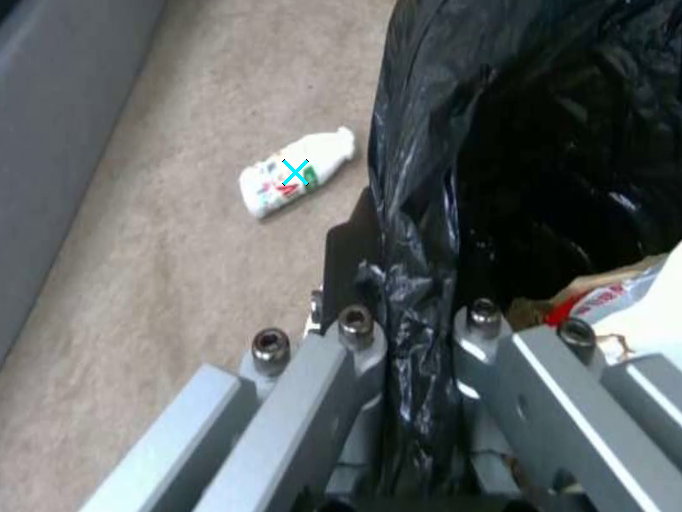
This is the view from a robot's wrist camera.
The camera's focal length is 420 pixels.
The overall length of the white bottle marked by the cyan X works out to 15.2cm.
